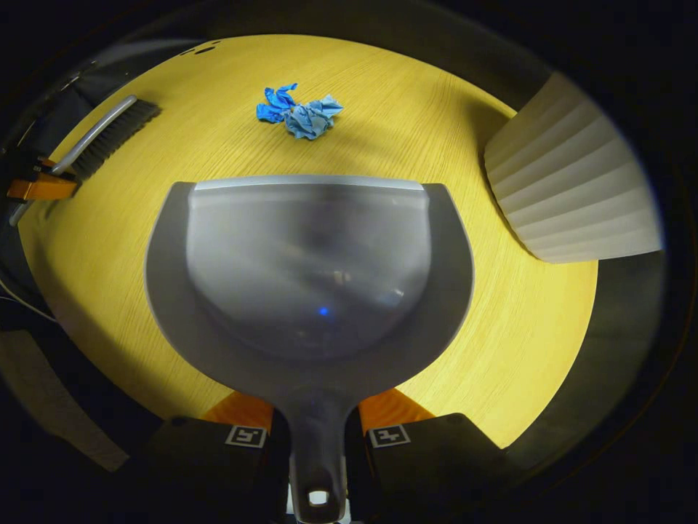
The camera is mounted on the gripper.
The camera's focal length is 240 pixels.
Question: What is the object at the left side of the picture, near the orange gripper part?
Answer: A brush with dark bristles

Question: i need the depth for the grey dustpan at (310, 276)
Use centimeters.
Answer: 14.7 cm.

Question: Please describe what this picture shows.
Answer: A grey dustpan is held in front of the camera over a yellow wood-grain tabletop, with crumpled blue material beyond it, a dark-bristled brush at the left and a pale ribbed container at the right.

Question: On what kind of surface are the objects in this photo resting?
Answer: A yellow wood-grain tabletop

